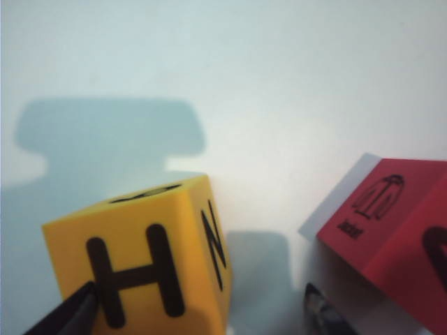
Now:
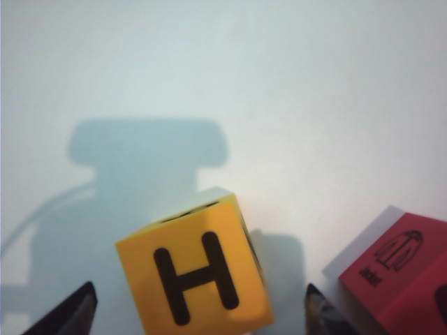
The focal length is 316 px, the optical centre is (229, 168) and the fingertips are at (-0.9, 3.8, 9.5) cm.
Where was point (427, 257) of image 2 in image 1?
[411, 200]
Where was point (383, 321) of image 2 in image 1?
[369, 275]
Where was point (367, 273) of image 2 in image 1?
[346, 226]
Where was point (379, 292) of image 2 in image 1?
[361, 245]
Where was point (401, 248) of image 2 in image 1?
[380, 195]
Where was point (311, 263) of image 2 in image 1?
[285, 224]
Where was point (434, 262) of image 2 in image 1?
[420, 204]
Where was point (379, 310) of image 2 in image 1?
[363, 264]
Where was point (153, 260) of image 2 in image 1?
[85, 251]
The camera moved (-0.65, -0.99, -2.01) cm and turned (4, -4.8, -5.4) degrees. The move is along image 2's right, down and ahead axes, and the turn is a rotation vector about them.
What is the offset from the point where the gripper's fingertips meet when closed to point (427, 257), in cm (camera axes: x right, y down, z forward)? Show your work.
Same point in image 1: (411, 200)
Lens distortion: small
Corrected for the turn = (411, 200) rotated by (-4, 4.8, 5.4) degrees = (445, 244)
Disparity in x = 445 − 427 = 18 px
Pixels from centre = 445 − 229 = 216 px
Depth = (focal length × move right − pixels from centre × move ahead) / disparity = (316 × (-0.65) − 216 × (-2.01)) / 18 = (-205.4 − (-434.16)) / 18 = 228.76 / 18 = 12.7 cm
Right of the camera = (x − centre x) × depth / focal length = (427 − 229) × 12.7 / 316 = 8.0 cm
Down from the camera = (y − centre y) × depth / focal length = (257 − 168) × 12.7 / 316 = 3.6 cm
Offset = (right, down, depth) − fingertips = (8.0, 3.6, 12.7) − (-0.9, 3.8, 9.5) = (8.9, -0.2, 3.2) cm
Between the fingers? no
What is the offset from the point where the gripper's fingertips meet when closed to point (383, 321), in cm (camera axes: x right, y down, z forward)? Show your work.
Same point in image 1: (369, 275)
Lens distortion: small
Corrected for the turn = (369, 275) rotated by (-4, 4.8, 5.4) degrees = (394, 320)
Disparity in x = 394 − 383 = 11 px
Pixels from centre = 394 − 229 = 165 px
Depth = (focal length × move right − pixels from centre × move ahead) / disparity = (316 × (-0.65) − 165 × (-2.01)) / 11 = (-205.4 − (-331.65)) / 11 = 126.25 / 11 = 11.5 cm
Right of the camera = (x − centre x) × depth / focal length = (383 − 229) × 11.5 / 316 = 5.6 cm
Down from the camera = (y − centre y) × depth / focal length = (321 − 168) × 11.5 / 316 = 5.6 cm
Offset = (right, down, depth) − fingertips = (5.6, 5.6, 11.5) − (-0.9, 3.8, 9.5) = (6.5, 1.8, 2.0) cm
Between the fingers? no
